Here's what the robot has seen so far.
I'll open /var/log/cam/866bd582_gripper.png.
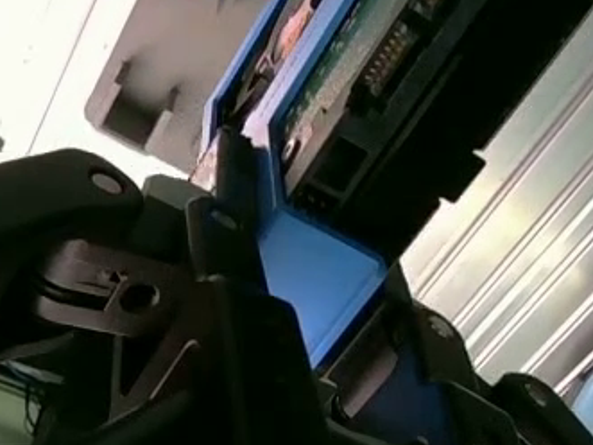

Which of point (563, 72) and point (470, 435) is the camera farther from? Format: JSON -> {"estimate": "point (563, 72)"}
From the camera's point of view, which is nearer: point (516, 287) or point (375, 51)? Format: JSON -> {"estimate": "point (375, 51)"}
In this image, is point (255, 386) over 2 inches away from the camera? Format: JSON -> {"estimate": true}
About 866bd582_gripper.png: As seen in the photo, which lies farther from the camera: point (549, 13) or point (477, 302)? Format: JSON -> {"estimate": "point (477, 302)"}
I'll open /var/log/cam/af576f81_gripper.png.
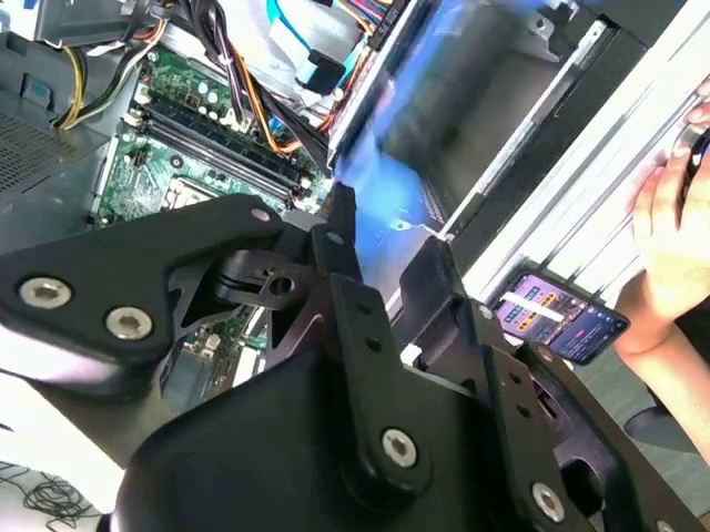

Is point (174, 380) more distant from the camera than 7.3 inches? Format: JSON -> {"estimate": true}
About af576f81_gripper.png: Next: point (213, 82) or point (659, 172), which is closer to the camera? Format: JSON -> {"estimate": "point (213, 82)"}
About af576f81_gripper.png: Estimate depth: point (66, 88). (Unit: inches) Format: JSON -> {"estimate_in": 14.1}
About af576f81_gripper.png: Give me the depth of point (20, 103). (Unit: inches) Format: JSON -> {"estimate_in": 14.0}
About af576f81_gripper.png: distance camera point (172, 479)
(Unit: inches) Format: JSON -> {"estimate_in": 2.1}
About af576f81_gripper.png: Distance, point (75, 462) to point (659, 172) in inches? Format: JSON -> {"estimate_in": 19.2}
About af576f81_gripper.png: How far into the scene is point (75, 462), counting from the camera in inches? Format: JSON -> {"estimate_in": 2.5}
